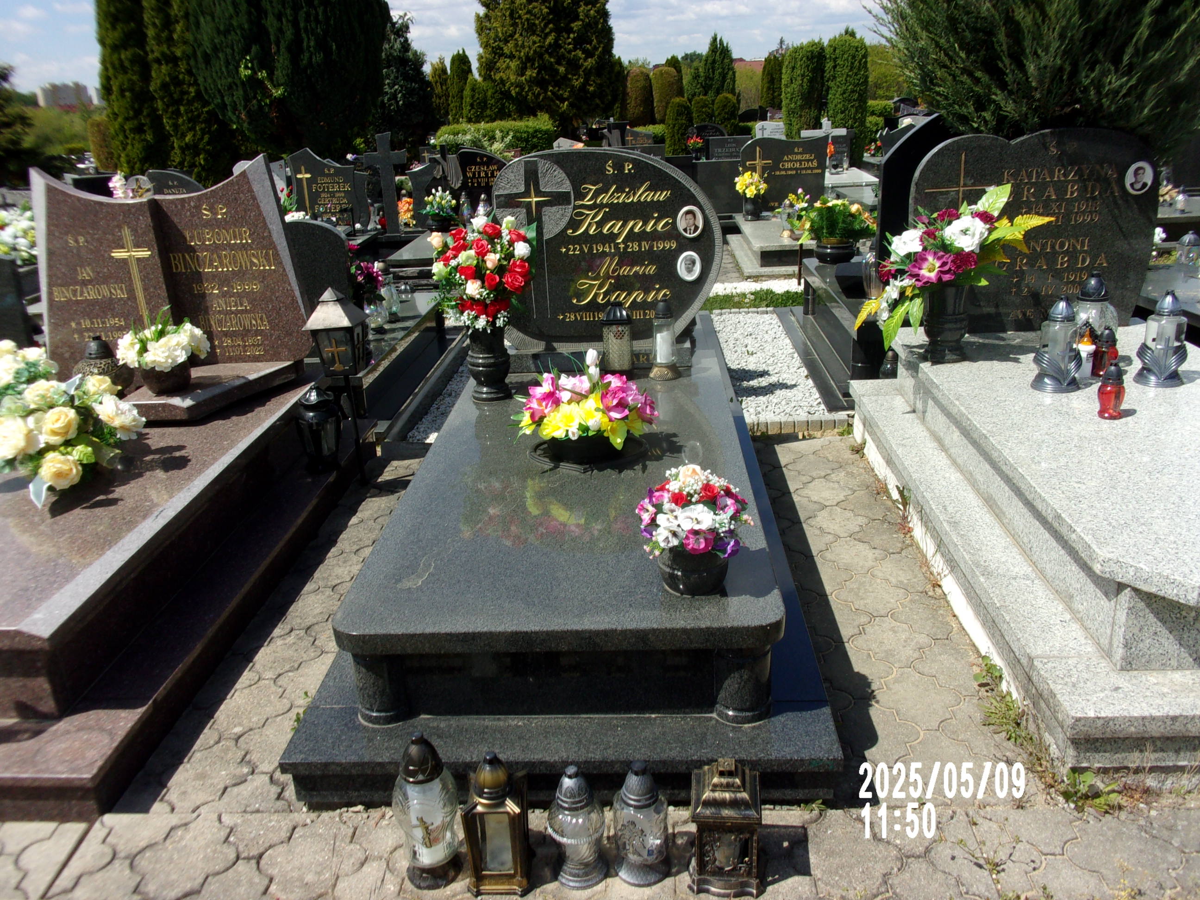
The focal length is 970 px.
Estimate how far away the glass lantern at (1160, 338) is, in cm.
303.9
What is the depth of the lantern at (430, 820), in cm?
170.4
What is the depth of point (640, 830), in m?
1.77
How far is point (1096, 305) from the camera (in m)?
3.16
